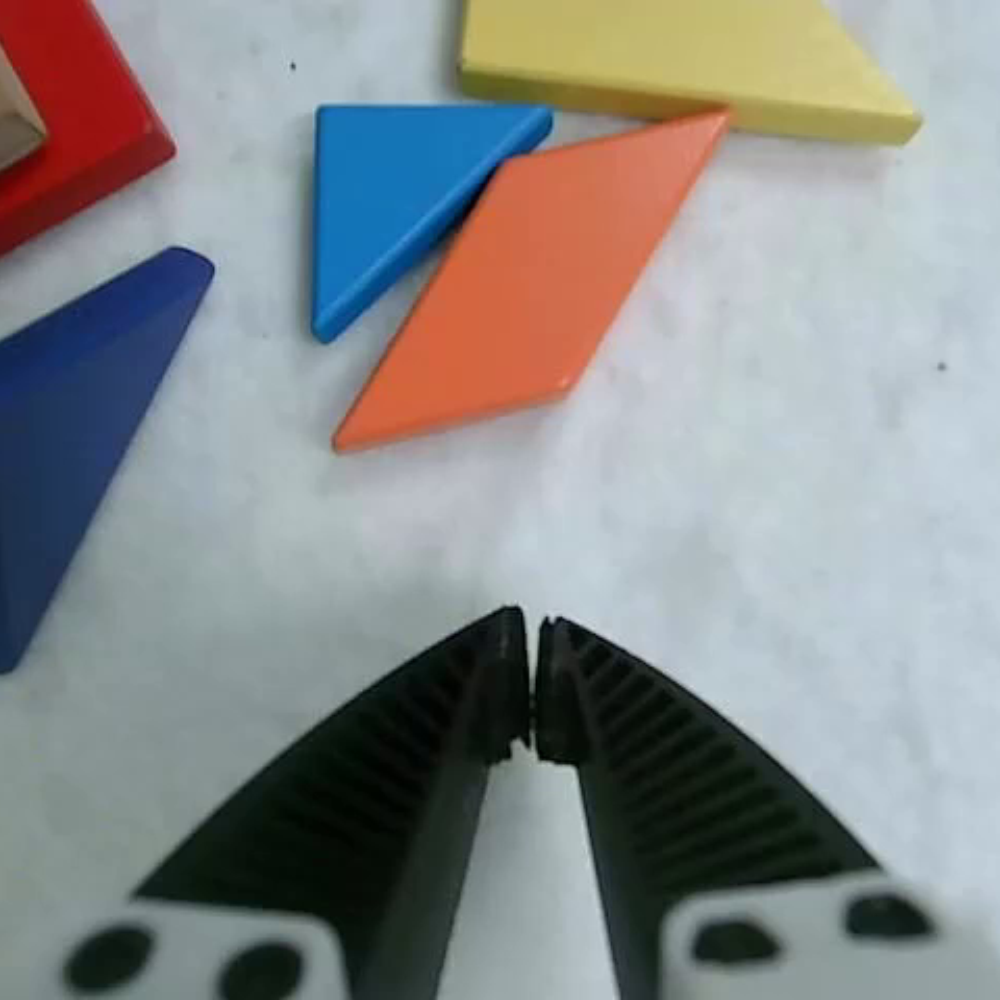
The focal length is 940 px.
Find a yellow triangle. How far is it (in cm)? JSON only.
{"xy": [676, 63], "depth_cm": 13.8}
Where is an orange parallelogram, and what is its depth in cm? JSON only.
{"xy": [532, 282], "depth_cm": 13.2}
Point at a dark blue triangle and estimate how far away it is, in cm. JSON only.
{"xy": [42, 446], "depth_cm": 11.8}
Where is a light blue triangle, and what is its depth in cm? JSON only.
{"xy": [388, 198], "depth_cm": 13.4}
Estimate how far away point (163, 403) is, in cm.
13.8
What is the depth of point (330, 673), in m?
0.14
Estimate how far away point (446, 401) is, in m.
0.13
